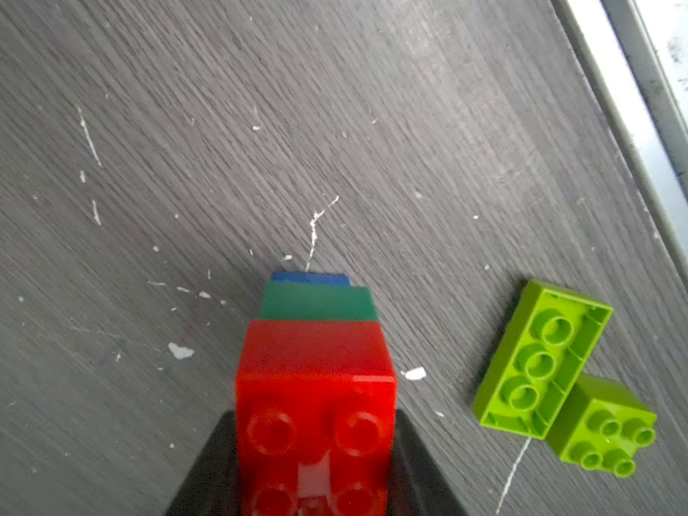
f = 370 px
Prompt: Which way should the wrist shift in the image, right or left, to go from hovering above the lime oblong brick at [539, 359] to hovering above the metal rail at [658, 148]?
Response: Right.

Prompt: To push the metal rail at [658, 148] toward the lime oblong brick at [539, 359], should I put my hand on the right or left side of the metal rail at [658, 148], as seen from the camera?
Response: Right.

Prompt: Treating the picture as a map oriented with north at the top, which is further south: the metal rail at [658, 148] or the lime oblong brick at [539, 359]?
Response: The lime oblong brick.

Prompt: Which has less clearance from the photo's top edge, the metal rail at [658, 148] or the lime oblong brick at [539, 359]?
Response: The metal rail.

